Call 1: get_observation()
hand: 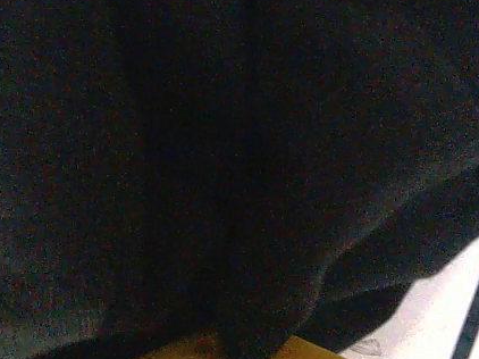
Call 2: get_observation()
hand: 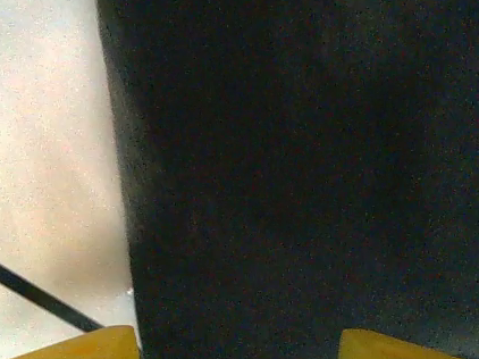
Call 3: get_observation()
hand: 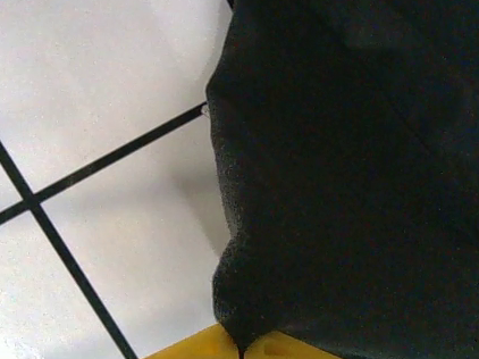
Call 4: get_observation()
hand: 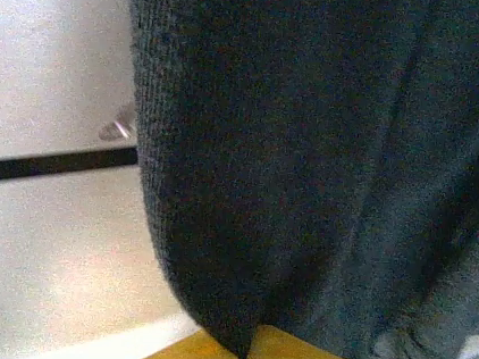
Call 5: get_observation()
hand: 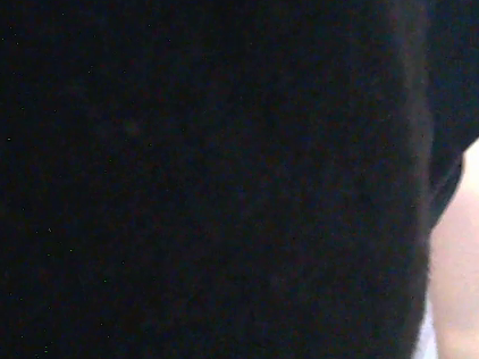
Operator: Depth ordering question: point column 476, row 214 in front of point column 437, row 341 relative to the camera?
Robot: Yes
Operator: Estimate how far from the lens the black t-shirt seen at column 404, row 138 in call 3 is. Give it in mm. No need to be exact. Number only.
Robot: 189
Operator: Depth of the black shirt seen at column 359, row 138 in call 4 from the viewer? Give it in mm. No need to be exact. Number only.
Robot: 98
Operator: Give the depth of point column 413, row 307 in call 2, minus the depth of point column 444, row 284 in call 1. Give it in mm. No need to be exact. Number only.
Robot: 27
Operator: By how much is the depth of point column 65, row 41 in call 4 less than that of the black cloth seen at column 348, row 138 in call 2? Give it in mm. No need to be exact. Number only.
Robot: 44
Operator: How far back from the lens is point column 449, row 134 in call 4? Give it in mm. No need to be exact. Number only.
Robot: 116
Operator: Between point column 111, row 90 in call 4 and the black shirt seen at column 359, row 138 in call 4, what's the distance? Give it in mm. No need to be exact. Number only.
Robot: 54
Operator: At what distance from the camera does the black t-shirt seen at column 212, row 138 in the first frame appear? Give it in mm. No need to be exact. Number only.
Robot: 78
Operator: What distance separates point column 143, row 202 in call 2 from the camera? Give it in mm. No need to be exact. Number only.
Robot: 98
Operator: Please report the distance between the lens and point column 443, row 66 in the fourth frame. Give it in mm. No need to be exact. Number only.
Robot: 105
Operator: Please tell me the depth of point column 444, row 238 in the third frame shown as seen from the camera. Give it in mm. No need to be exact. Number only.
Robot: 194
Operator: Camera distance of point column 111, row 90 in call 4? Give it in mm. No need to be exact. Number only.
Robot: 68
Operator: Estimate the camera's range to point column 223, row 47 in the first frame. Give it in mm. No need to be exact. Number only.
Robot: 74
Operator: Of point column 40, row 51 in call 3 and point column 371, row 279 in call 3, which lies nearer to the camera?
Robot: point column 40, row 51 in call 3
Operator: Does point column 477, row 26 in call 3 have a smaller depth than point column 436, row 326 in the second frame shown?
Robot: No
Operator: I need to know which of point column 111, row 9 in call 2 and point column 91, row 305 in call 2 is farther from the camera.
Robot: point column 91, row 305 in call 2
